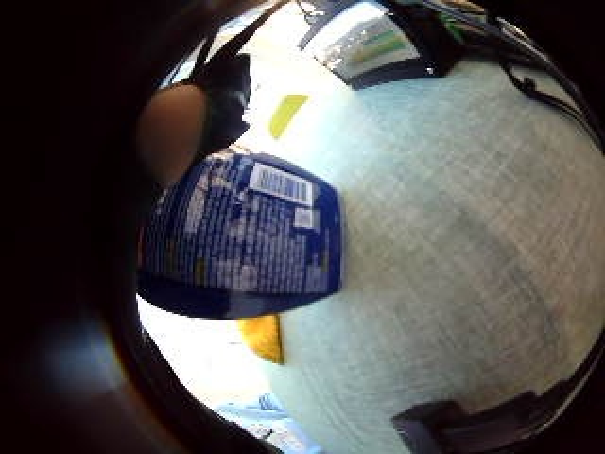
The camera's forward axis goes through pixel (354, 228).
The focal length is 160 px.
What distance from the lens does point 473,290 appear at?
1.69 inches

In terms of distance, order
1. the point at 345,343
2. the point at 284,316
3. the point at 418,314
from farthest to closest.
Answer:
1. the point at 284,316
2. the point at 345,343
3. the point at 418,314

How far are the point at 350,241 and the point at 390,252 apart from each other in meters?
0.029

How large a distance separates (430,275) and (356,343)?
0.061m

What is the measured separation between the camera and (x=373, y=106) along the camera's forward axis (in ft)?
0.325

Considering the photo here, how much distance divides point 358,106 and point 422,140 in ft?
0.299

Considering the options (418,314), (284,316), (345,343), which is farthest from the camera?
(284,316)

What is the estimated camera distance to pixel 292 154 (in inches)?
10.10

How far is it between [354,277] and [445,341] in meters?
0.059

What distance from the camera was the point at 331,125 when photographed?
148mm

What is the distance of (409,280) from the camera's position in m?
0.064

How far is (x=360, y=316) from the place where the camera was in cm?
7.9

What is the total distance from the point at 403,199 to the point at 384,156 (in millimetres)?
32

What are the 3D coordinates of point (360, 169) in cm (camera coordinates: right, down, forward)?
(0.4, -4.0, 9.9)

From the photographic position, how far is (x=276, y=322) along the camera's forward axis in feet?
0.549

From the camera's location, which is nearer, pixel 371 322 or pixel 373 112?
pixel 371 322

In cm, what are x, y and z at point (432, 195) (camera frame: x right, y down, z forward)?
(3.4, -1.4, 6.1)

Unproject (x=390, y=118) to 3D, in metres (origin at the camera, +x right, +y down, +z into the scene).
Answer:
(0.024, -0.073, 0.084)

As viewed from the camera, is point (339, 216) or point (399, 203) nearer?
point (399, 203)

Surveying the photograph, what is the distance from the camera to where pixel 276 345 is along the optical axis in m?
0.153

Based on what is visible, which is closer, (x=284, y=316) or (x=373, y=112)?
(x=373, y=112)

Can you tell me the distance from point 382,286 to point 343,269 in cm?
3.1

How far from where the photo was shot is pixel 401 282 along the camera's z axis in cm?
6.6
